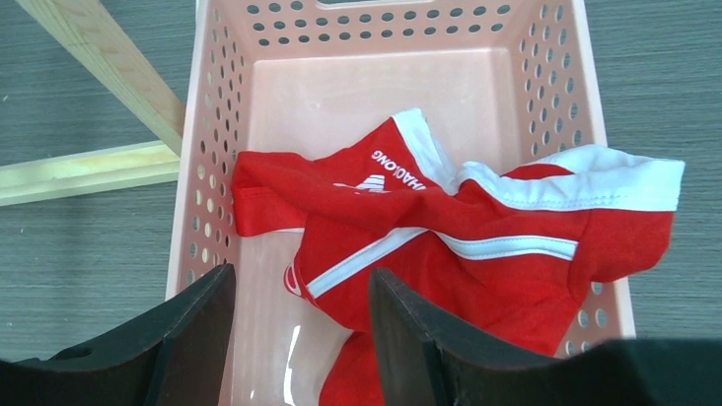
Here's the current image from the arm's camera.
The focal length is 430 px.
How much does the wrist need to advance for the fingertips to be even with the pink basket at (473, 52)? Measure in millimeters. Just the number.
212
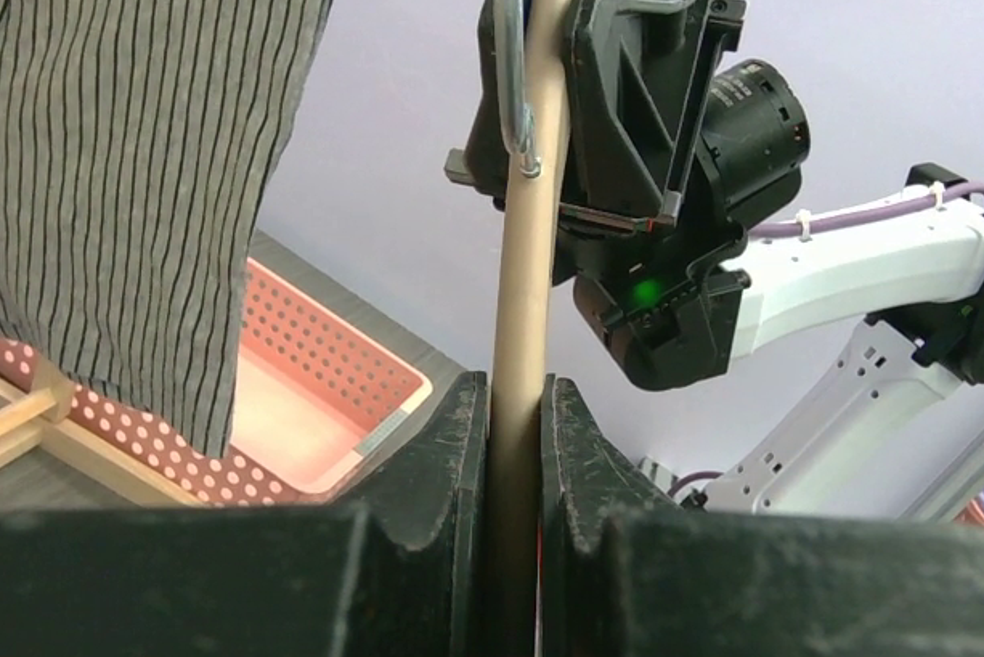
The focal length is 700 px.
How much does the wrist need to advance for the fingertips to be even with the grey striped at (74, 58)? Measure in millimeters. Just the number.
129
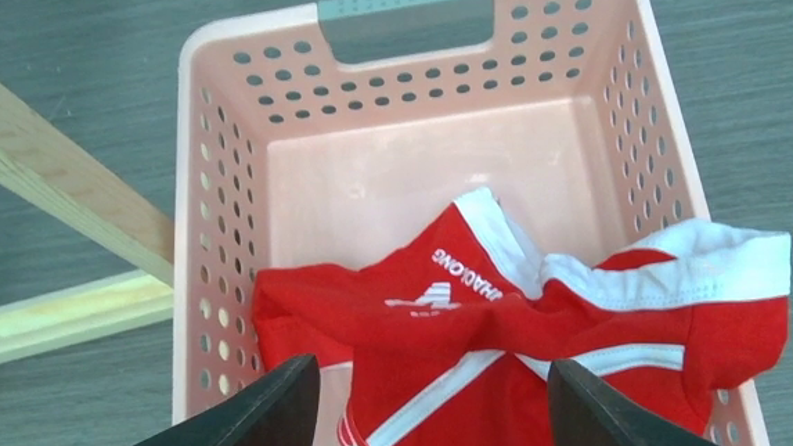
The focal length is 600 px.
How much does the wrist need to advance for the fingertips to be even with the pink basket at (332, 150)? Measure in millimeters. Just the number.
204
